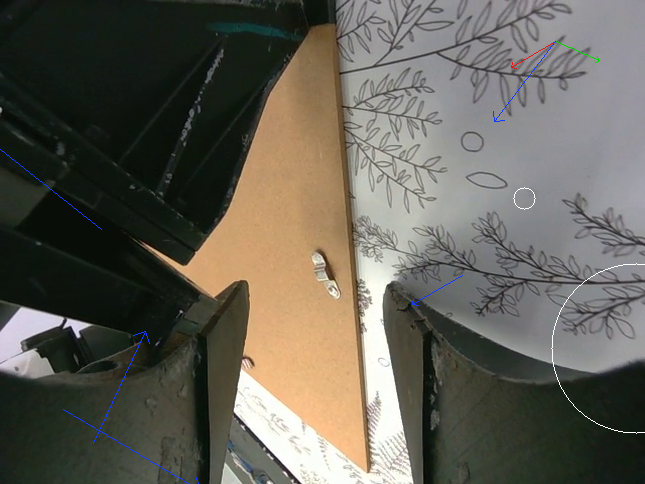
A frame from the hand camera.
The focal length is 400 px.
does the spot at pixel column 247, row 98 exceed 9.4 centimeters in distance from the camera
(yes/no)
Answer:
Yes
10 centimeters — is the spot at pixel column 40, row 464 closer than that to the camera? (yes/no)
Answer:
Yes
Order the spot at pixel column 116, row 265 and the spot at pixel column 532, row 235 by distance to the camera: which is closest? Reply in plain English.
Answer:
Out of the spot at pixel column 116, row 265 and the spot at pixel column 532, row 235, closest to the camera is the spot at pixel column 116, row 265.
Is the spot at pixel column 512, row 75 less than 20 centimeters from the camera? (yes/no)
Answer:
Yes
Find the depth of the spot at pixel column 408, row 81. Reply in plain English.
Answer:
The distance between the lens and the spot at pixel column 408, row 81 is 11.5 centimeters.
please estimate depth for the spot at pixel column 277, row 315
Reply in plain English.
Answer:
The camera is separated from the spot at pixel column 277, row 315 by 23.0 centimeters.
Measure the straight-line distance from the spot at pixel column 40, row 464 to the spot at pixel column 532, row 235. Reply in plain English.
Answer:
The distance of the spot at pixel column 40, row 464 from the spot at pixel column 532, row 235 is about 11.1 centimeters.
